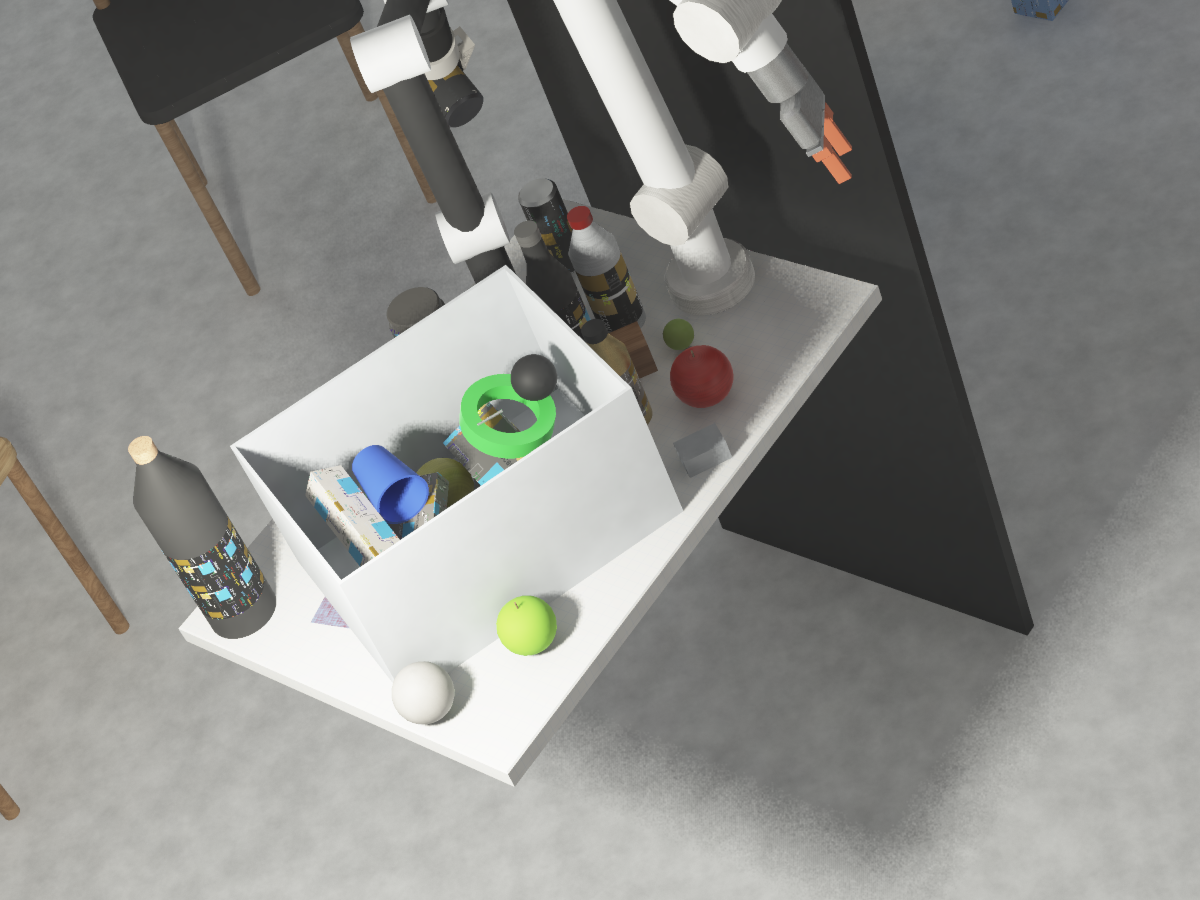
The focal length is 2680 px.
How far away from the viewer does the can at pixel 548,217 sit?
3.48 m.
What distance separates the ball at pixel 533,377 from the camera?
3.20 m.
Depth estimate for the bottle at pixel 603,272, please.
3.36 m.
Check which of point 514,29 and point 451,137 is farther from the camera.
Point 514,29.
